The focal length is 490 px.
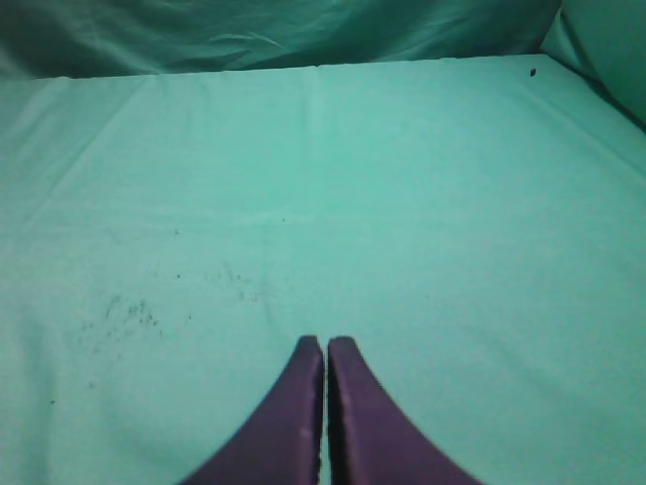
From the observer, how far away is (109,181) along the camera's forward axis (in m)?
0.463

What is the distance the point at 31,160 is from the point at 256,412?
526 millimetres

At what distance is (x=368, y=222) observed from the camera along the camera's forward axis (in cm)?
38.2

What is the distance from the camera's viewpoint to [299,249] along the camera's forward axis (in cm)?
36.3

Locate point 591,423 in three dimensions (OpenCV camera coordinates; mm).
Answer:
(129, 96, 242)

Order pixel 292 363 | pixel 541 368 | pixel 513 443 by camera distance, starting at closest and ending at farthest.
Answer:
pixel 292 363
pixel 513 443
pixel 541 368

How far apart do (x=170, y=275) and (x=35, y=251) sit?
0.394 ft

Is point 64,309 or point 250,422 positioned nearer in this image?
point 250,422

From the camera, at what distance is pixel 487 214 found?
1.245 ft

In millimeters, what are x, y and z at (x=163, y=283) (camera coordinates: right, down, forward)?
(-113, 41, 345)

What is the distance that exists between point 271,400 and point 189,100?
22.45 inches

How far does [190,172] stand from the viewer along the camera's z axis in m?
0.465

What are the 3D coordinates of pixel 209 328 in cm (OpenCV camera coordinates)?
(-7.2, 6.5, 30.8)

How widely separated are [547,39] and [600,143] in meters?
0.246

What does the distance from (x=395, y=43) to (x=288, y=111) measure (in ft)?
0.694

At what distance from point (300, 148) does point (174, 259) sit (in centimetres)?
17.8

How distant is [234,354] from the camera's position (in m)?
0.291

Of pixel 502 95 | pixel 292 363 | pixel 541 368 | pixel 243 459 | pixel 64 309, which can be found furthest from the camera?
pixel 502 95

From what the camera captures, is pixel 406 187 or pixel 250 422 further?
pixel 406 187

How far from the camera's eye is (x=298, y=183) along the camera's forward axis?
43.6 cm

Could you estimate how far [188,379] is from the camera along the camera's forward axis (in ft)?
0.916

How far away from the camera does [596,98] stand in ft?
1.719

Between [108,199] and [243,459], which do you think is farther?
[108,199]
